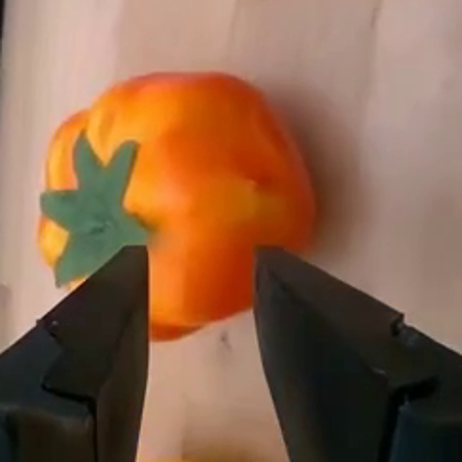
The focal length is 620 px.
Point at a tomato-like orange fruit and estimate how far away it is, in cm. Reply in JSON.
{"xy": [215, 194], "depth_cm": 14.8}
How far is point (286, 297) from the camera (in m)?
0.090
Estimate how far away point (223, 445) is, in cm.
21.6
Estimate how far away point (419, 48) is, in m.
0.172
